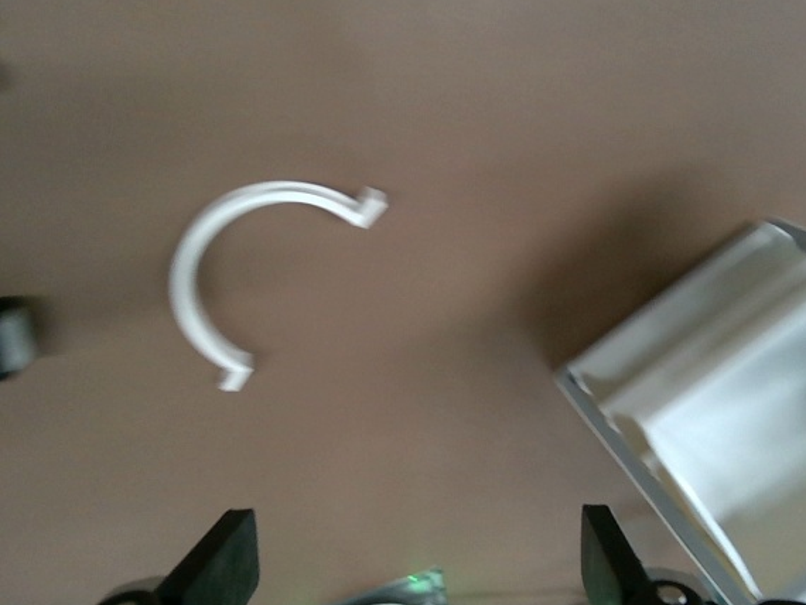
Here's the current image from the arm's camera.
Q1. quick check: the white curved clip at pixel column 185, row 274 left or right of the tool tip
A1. left

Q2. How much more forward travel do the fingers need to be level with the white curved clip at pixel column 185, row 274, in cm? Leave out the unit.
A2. 23.6

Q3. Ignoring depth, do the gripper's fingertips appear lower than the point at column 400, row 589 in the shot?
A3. no

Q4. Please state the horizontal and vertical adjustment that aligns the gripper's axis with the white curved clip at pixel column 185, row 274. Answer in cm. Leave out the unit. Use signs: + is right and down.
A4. -18.6, -6.7

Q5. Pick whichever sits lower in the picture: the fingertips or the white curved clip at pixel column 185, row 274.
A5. the fingertips

